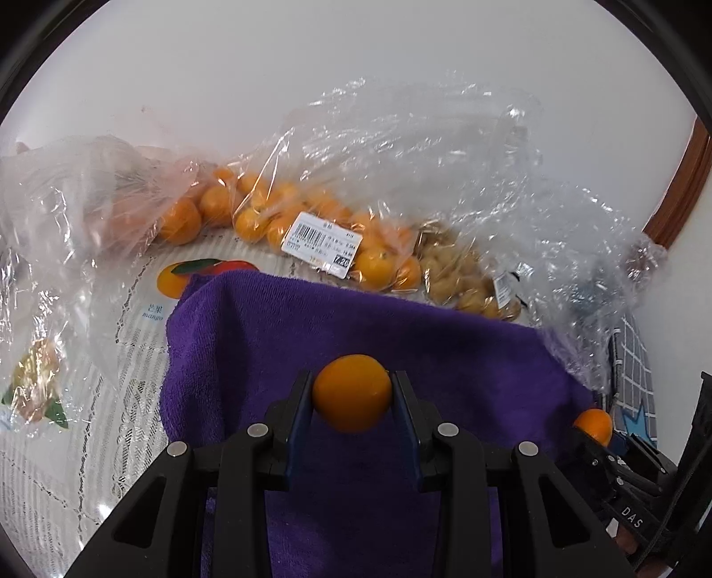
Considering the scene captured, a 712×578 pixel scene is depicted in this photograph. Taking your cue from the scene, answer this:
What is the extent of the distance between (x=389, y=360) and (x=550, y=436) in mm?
174

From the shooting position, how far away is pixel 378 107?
184 mm

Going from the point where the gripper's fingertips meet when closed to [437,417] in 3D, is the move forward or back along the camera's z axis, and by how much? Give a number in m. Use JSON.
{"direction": "back", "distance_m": 0.047}

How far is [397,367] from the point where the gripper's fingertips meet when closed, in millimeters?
64

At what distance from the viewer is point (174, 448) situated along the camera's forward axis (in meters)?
0.06

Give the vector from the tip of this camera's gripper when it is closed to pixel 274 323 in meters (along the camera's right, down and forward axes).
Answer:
(-0.046, -0.026, 0.030)

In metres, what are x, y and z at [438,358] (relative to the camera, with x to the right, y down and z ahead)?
(0.065, 0.037, 0.196)

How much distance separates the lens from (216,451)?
2.72 inches

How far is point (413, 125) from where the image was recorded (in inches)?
7.85

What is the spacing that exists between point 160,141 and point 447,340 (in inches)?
14.31

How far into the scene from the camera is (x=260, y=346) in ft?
0.51

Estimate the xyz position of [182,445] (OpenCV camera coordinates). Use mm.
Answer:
(-50, 41, 63)

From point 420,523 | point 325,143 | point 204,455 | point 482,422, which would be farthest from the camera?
point 325,143

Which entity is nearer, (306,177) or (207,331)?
(207,331)

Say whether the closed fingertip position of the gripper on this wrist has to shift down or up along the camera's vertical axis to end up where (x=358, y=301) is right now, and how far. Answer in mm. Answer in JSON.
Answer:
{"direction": "up", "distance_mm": 39}

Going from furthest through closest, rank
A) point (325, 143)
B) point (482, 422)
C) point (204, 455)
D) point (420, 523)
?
point (325, 143)
point (482, 422)
point (420, 523)
point (204, 455)

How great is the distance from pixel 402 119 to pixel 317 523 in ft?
0.97

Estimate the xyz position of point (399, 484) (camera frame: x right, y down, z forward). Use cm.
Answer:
(2.8, 10.3, 13.4)

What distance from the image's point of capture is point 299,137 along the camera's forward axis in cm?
19.7

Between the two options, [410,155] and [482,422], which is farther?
[410,155]

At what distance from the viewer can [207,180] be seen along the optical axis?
206 millimetres

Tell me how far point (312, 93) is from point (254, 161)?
0.09 m

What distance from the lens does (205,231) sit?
21.7cm

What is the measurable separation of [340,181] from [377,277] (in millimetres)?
90

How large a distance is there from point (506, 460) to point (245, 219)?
23.2 cm

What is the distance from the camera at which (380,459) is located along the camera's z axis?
142 mm

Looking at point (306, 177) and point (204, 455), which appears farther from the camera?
point (306, 177)
